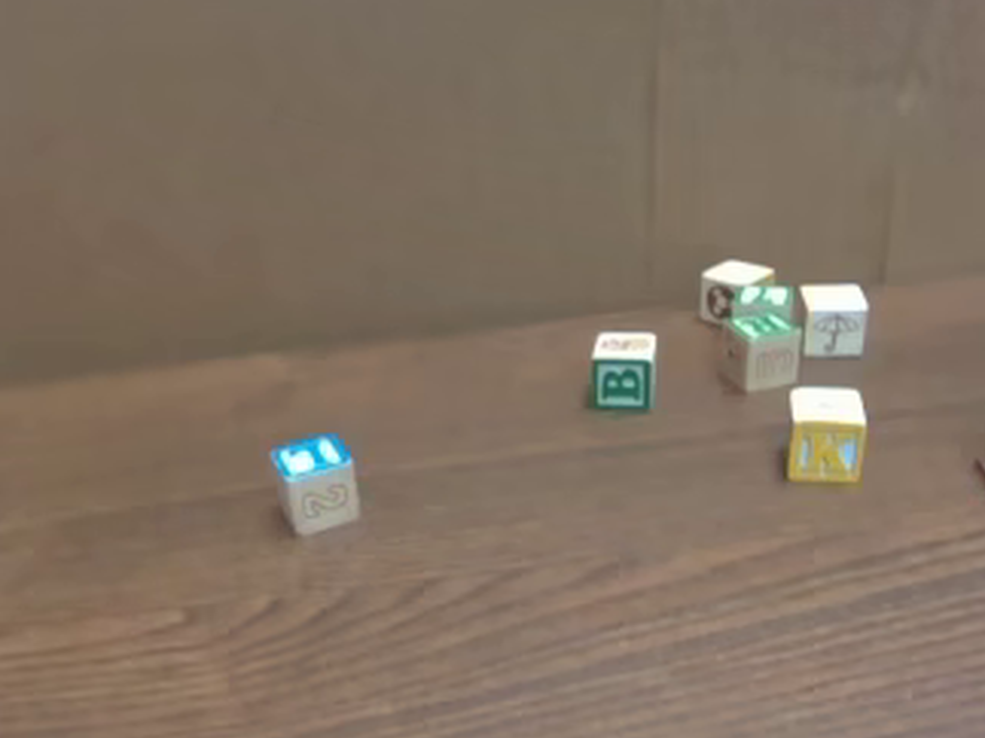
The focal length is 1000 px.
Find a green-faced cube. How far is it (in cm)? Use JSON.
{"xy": [623, 349], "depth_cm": 50.4}
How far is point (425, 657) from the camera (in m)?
0.365
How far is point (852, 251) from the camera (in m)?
0.618
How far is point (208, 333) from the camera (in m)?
0.643
